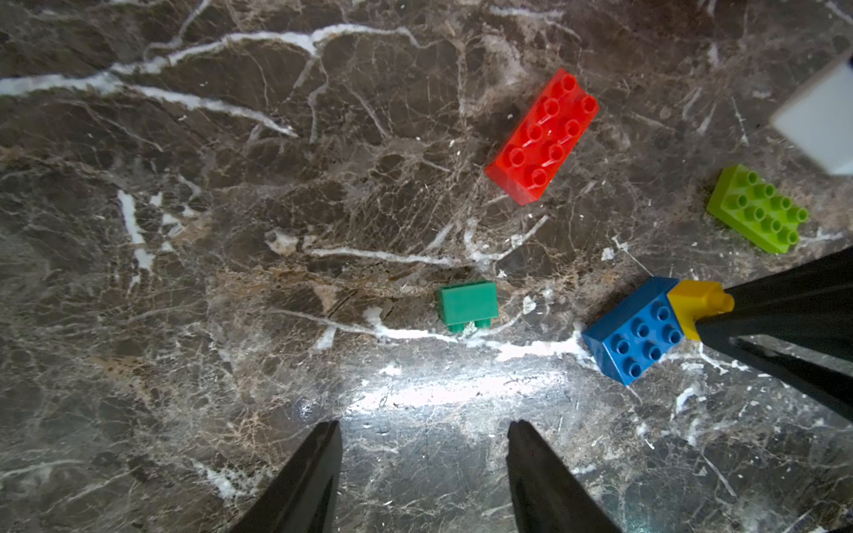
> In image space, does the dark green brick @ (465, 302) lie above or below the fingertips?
Above
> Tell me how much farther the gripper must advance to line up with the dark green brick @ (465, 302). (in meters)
Around 0.078 m
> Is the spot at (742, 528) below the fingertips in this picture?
Yes
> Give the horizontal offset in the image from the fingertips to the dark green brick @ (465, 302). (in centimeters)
2.4 cm to the right
